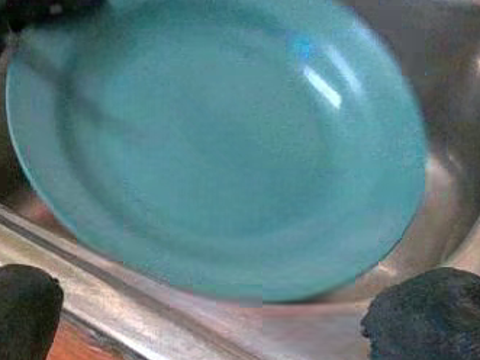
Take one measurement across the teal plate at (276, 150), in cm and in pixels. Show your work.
Physical size ~ 20.1 cm
Opposite edges: (24, 32), (413, 214)
Size in the image = sqrt((413 - 24)**2 + (214 - 32)**2) = 429 px
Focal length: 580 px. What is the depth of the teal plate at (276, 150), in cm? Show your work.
Distance = focal length * physical size / size in the image = 580 * 20.1 / 429 = 27.2 cm
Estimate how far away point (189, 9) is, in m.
0.304
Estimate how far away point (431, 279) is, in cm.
9.0
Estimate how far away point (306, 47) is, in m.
0.302
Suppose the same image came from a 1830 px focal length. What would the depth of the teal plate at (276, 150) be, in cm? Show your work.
Distance = focal length * physical size / size in the image = 1830 * 20.1 / 429 = 85.7 cm
